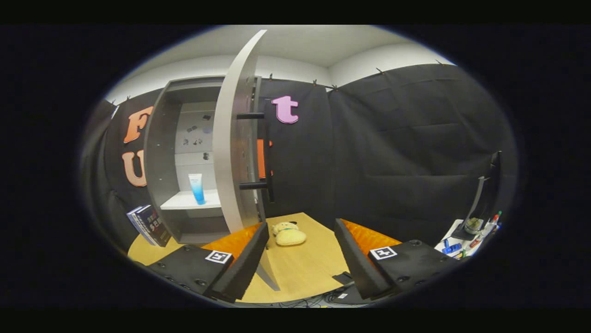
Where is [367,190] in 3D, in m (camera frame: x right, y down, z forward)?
(0.528, 0.157, 1.074)

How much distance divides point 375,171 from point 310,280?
2.984ft

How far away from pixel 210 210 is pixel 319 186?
872mm

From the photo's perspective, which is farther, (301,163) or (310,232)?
(301,163)

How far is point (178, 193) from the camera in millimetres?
557

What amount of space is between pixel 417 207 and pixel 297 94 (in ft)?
4.504

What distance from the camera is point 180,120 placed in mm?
578

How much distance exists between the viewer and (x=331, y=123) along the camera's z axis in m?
1.269

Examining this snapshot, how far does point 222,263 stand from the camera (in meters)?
0.063

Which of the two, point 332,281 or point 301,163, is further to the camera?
point 301,163

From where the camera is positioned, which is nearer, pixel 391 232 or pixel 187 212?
pixel 187 212

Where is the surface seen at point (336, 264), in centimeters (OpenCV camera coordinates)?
(15.5, 43.4, 49.8)

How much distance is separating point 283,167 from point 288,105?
22.75 inches

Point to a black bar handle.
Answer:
(268, 152)

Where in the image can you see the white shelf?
(184, 201)

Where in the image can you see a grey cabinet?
(163, 152)

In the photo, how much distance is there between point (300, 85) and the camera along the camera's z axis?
1.167m

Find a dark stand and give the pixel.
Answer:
[461, 233]

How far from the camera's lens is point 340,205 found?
1.288 metres

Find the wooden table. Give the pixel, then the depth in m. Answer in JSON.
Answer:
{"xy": [304, 268], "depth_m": 0.490}

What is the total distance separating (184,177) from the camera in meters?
0.624

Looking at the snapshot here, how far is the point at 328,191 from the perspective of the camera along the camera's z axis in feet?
4.270

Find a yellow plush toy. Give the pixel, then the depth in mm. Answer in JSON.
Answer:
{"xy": [288, 234], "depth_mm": 706}
